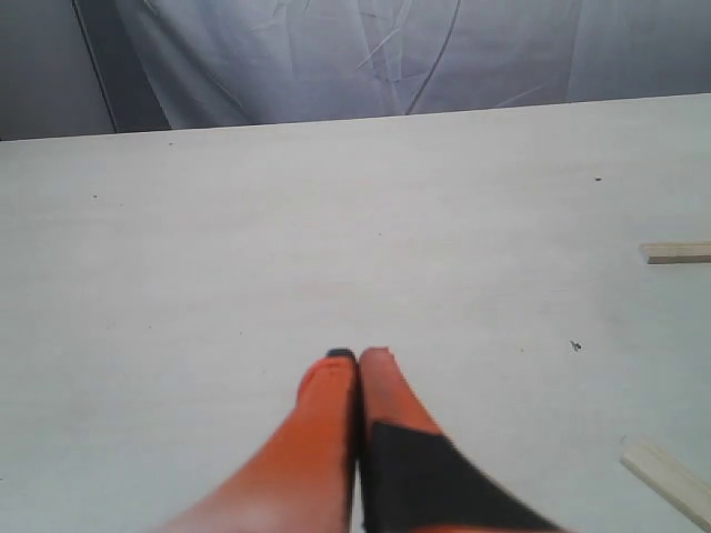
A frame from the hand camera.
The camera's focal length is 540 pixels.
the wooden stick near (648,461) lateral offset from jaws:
Right: 0.149 metres.
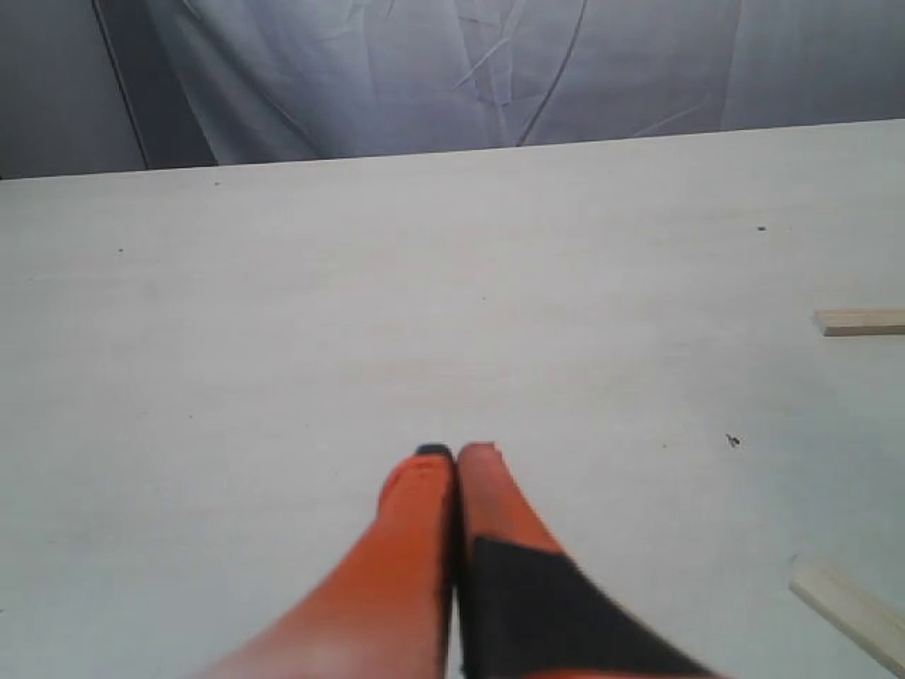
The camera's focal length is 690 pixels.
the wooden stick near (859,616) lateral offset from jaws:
Right: 0.156 metres.
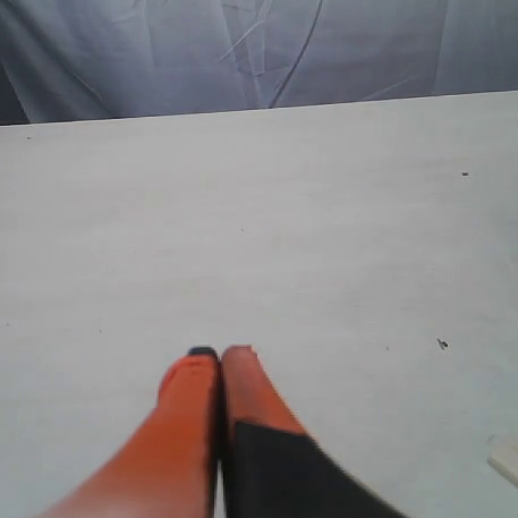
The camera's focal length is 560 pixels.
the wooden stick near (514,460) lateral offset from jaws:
Right: 0.148 metres.
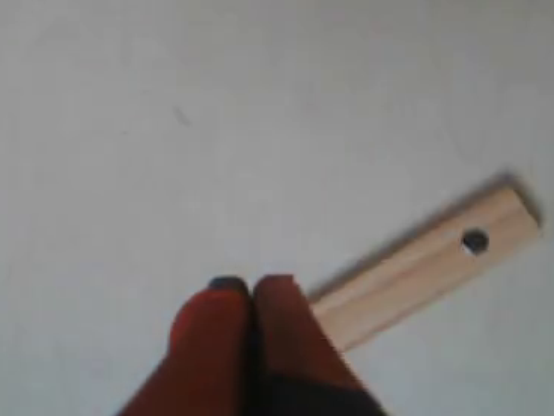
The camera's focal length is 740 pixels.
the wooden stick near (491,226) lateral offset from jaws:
Right: 0.073 metres.
